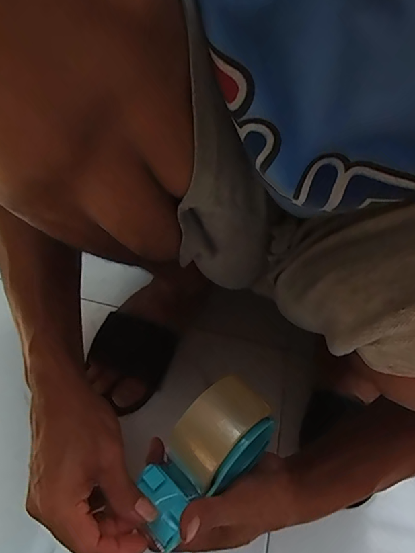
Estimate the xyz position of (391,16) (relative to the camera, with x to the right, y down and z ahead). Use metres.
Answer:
(0.080, -0.113, 0.174)

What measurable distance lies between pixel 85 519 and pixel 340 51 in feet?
1.12

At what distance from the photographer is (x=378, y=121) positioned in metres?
0.20

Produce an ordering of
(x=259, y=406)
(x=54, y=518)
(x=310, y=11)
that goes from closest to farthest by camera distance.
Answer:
(x=310, y=11), (x=54, y=518), (x=259, y=406)

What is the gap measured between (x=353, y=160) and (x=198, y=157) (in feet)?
0.27

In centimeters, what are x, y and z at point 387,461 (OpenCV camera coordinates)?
(16.5, 17.0, 36.4)

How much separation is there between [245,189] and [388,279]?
0.13m

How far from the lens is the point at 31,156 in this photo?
0.18m

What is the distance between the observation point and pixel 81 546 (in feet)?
0.95

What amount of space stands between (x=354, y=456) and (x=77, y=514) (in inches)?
9.92

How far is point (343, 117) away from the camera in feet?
0.66

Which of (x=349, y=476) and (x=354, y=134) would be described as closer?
(x=354, y=134)

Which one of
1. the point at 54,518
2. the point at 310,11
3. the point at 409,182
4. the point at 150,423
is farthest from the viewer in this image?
the point at 150,423

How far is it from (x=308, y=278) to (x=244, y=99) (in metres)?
0.16

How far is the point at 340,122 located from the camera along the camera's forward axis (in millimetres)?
202

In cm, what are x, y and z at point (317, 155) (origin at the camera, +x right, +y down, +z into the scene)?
(5.9, -6.5, 21.3)

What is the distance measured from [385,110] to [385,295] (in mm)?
91

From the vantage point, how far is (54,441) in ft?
0.99

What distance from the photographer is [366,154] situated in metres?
0.21

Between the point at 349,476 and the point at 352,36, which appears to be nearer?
the point at 352,36

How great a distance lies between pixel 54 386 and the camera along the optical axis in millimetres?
328

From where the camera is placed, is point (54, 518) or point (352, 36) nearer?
point (352, 36)

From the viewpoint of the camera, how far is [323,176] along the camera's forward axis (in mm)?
216
